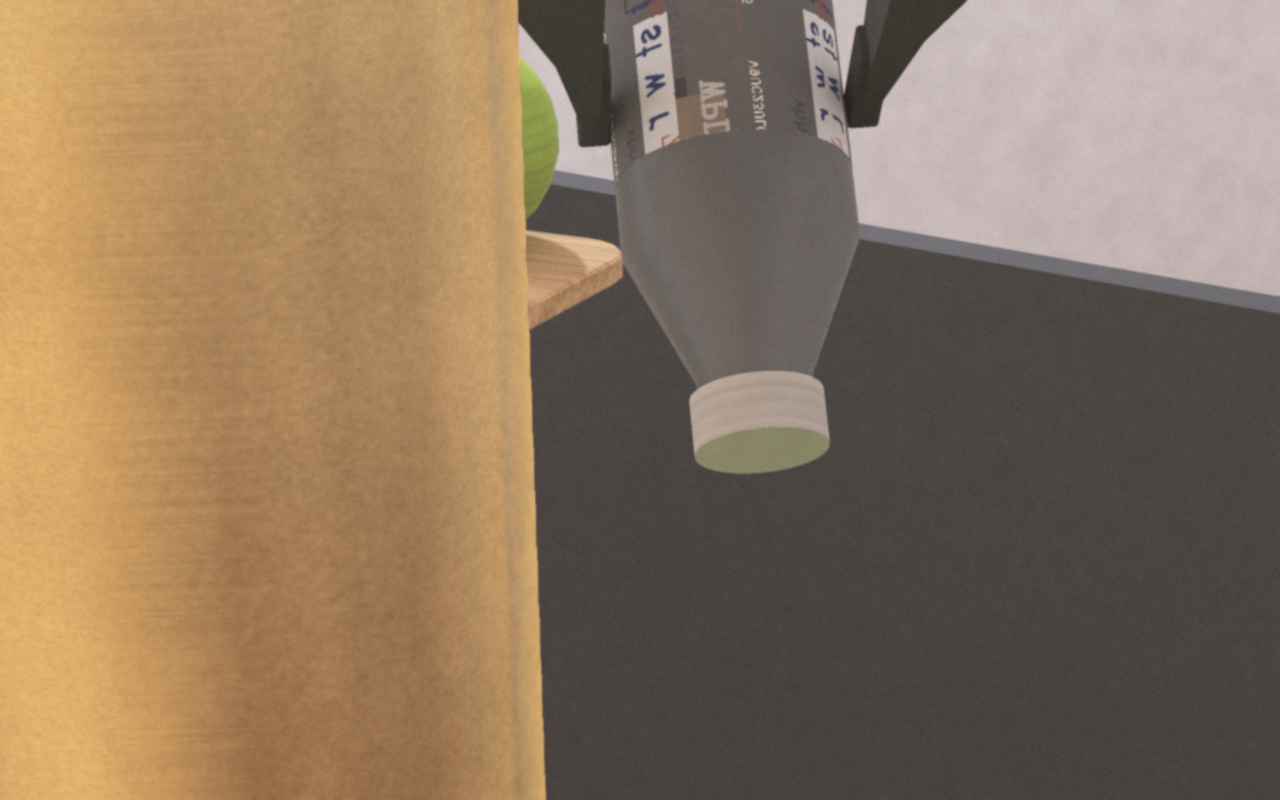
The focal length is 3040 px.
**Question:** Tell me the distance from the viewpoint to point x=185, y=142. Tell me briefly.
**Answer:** Approximately 33.9 centimeters.

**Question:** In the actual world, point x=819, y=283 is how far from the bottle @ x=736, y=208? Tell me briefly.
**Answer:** Estimated: 2.6 centimeters.

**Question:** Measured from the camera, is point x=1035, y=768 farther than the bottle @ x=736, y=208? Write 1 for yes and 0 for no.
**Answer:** 1

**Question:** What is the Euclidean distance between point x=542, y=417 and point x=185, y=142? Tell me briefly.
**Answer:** Approximately 93.5 centimeters.

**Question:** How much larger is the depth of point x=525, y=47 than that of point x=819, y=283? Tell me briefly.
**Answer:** Estimated 348.4 centimeters.

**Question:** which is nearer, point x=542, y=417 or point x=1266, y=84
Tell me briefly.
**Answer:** Point x=542, y=417, I think.

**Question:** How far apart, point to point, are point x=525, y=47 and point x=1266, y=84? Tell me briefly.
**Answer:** I'd say 122.7 centimeters.

